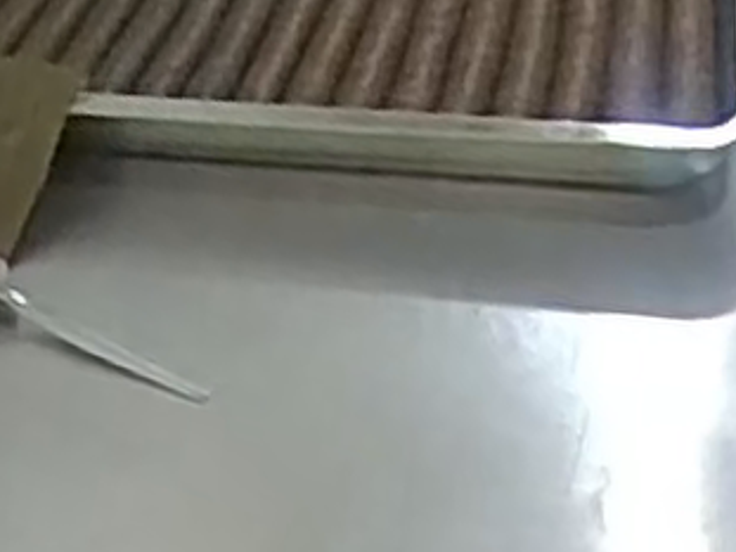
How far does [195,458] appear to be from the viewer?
660 mm

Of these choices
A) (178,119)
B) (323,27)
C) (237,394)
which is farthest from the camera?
(323,27)

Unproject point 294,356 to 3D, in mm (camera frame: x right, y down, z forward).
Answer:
(-33, 36, 706)

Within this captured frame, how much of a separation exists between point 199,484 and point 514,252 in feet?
0.648

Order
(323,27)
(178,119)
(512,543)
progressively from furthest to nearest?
(323,27), (178,119), (512,543)

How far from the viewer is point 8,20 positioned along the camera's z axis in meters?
0.974

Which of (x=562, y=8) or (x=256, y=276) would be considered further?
(x=562, y=8)

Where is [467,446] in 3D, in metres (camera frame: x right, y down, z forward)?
(0.041, 0.070, 0.661)

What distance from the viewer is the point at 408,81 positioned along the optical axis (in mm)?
844

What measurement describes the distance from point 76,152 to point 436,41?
21.2 cm

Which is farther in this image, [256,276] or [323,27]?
[323,27]

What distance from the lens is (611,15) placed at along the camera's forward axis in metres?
0.873

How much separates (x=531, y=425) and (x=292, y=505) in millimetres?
107

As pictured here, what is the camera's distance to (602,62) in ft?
2.768

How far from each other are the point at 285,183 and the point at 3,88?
0.151 meters

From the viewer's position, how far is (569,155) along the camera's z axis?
76.2cm

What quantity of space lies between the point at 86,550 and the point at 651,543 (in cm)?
22.1

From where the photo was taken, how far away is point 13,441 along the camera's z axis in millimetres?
674

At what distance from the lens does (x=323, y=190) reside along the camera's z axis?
2.640 feet

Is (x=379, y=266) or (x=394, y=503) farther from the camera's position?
(x=379, y=266)

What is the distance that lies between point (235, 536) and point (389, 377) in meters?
0.110

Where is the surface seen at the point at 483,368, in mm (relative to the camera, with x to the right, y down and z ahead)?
(51, 40, 697)

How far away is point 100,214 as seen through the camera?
78.4cm
